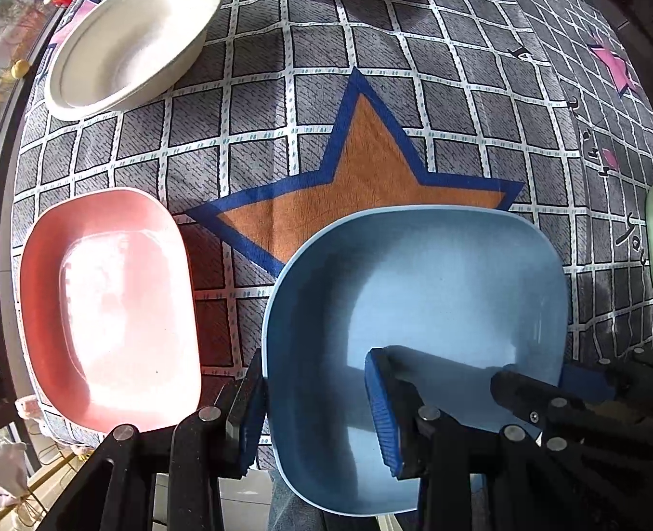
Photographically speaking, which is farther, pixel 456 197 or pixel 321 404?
pixel 456 197

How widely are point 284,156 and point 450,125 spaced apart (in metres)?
0.12

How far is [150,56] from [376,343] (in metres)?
0.27

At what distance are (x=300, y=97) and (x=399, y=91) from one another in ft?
0.24

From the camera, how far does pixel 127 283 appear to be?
0.18 meters

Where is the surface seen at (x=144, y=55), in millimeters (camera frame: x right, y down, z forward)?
(-152, -180, 168)

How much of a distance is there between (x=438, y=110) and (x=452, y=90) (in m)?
0.03

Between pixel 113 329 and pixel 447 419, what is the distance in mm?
224

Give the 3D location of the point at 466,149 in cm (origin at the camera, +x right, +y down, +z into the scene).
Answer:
(10.4, -8.6, 19.0)

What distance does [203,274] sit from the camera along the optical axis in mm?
184

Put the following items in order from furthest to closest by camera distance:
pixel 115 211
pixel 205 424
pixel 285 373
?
pixel 115 211
pixel 285 373
pixel 205 424

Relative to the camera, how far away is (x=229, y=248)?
0.18 meters

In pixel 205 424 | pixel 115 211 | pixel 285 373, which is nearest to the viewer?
pixel 205 424

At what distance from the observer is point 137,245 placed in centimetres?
17.7

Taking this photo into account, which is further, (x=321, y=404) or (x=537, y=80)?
(x=537, y=80)

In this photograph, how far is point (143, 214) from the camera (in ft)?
0.55

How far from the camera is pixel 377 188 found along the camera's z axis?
18.6cm

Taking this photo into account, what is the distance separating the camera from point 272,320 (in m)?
0.11

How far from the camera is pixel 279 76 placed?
18.1 cm

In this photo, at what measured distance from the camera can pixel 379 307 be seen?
0.429 ft

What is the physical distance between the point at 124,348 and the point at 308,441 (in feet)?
0.51

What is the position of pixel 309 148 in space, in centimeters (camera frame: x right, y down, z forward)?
(-1.1, -7.7, 18.4)

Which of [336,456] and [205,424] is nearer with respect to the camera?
[205,424]
